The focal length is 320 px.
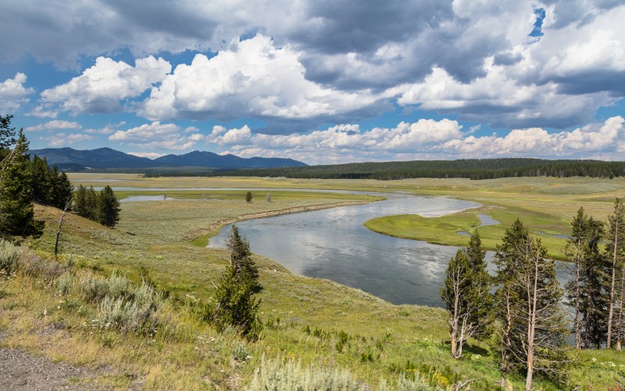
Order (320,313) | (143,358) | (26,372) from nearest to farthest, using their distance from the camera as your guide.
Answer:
(26,372), (143,358), (320,313)

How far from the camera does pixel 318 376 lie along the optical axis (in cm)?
605

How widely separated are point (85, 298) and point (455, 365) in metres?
16.6

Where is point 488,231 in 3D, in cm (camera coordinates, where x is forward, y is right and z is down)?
(6750, 3663, 739)

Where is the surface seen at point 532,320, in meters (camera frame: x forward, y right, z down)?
(16.58, 11.23, 6.36)

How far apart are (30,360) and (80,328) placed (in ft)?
5.14

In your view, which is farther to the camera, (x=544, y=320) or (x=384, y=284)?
(x=384, y=284)

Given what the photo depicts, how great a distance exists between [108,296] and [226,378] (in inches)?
193

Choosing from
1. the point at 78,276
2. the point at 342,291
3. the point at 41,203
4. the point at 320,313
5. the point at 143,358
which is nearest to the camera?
the point at 143,358

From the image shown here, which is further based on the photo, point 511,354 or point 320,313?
point 320,313

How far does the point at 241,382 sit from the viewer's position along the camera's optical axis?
23.3 ft

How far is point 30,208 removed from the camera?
1403 inches

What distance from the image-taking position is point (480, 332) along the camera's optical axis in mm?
21391

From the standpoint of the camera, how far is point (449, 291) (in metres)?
21.1

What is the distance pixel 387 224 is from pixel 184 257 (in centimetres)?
4709

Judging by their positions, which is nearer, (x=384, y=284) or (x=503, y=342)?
(x=503, y=342)

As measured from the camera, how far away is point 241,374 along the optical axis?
7582mm

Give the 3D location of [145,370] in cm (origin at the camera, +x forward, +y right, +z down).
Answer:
(683, -351, 367)

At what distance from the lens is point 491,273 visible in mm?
43156

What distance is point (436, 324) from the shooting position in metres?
27.1

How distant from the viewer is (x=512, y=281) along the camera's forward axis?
19.6 m

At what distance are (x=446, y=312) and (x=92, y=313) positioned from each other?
29.9 metres

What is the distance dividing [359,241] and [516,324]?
43.3 metres
